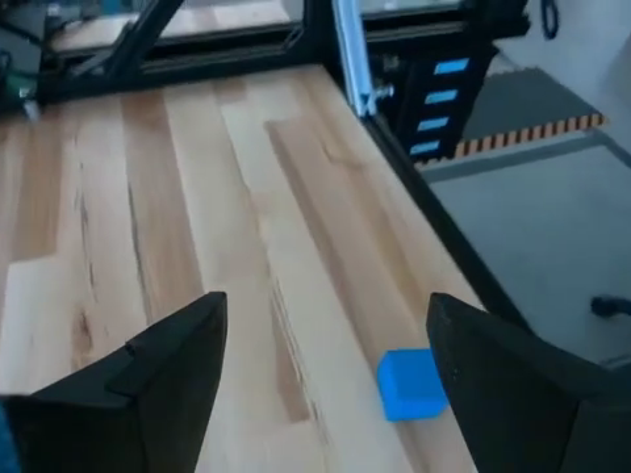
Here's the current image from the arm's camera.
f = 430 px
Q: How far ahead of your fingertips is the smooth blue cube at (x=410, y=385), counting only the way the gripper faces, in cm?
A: 9.3 centimeters more.
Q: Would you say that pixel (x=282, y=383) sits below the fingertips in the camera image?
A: Yes.
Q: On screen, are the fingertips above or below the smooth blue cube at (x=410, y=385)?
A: In the frame, the fingertips are above the smooth blue cube at (x=410, y=385).
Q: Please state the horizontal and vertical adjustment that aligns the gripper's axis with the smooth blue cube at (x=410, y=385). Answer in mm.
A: Move the gripper 52 millimeters right and 97 millimeters down.
